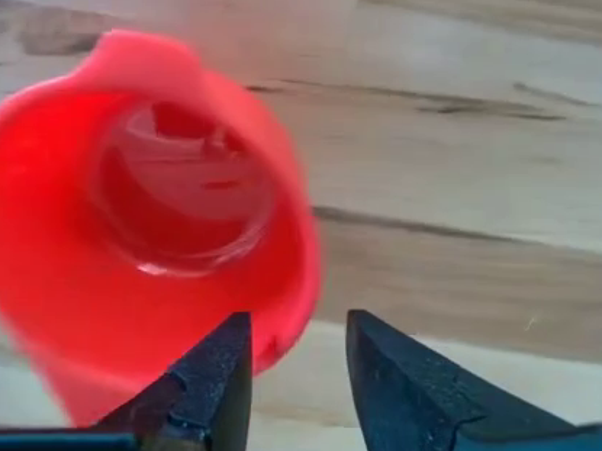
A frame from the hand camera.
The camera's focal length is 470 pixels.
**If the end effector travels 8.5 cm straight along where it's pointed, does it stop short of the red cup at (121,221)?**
No.

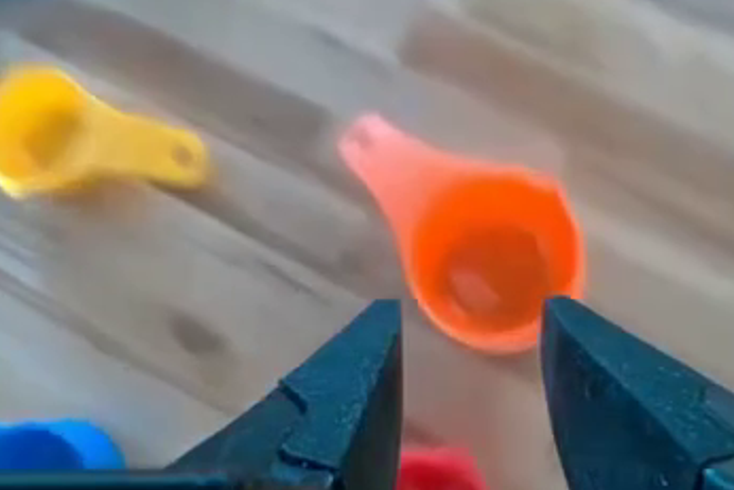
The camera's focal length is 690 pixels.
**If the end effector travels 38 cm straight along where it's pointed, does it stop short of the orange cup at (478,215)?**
No.

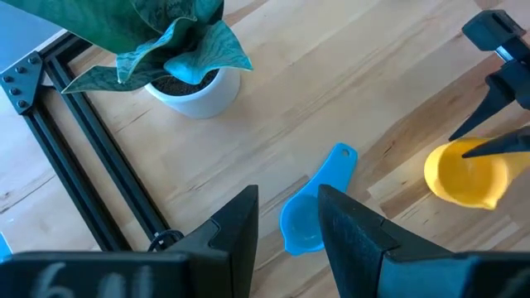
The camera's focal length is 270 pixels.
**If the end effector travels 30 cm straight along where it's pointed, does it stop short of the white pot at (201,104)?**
No.

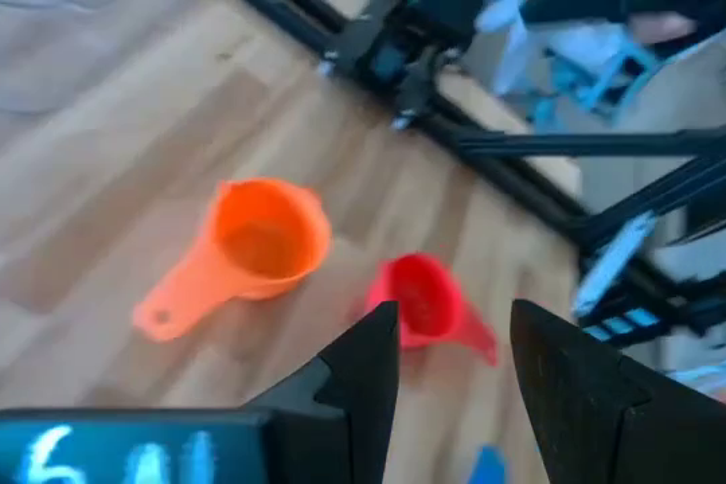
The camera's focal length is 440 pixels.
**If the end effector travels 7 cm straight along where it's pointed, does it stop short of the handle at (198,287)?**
Yes.

